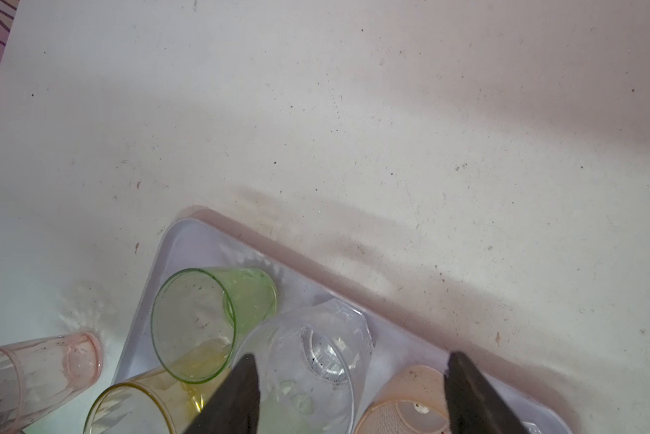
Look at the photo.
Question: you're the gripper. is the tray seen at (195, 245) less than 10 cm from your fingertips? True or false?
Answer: False.

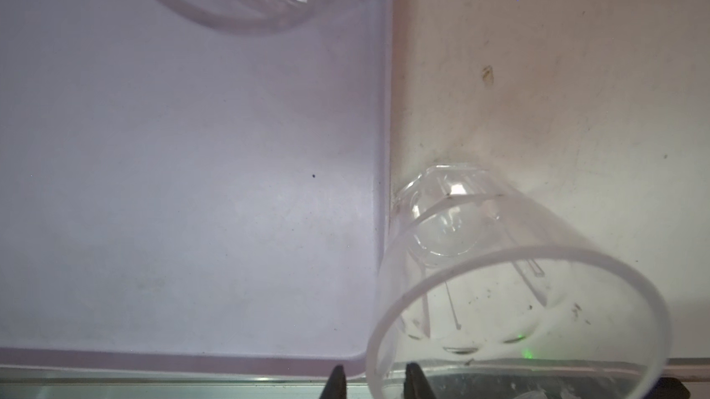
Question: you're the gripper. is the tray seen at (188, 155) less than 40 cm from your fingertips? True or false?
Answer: True.

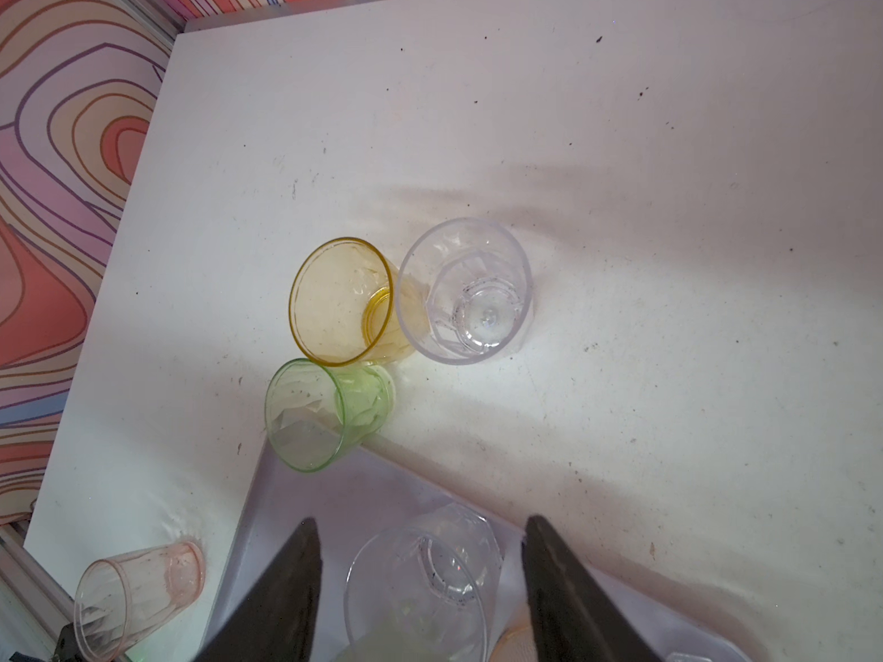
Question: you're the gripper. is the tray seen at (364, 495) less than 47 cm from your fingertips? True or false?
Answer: True.

